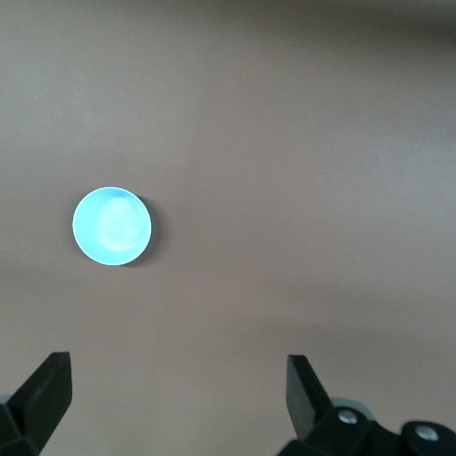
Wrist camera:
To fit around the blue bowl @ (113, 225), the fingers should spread 12.1 cm.
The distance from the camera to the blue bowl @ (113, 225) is 59.5 cm.
